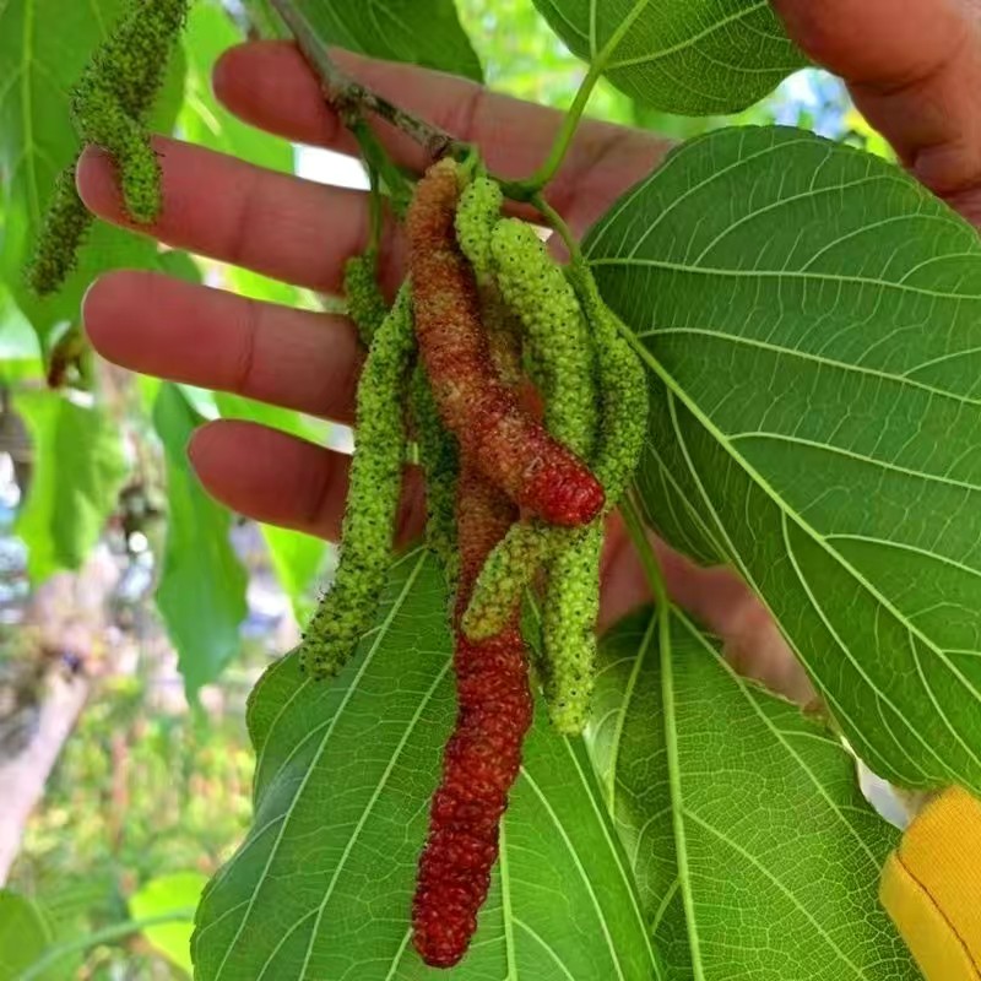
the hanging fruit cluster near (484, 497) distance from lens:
29.9 centimeters.
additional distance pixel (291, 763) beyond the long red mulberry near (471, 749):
7.8 centimeters.
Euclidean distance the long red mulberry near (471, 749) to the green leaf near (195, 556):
29.7 centimeters.
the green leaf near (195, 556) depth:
55.4 centimeters.
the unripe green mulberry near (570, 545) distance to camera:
29.2 centimeters.
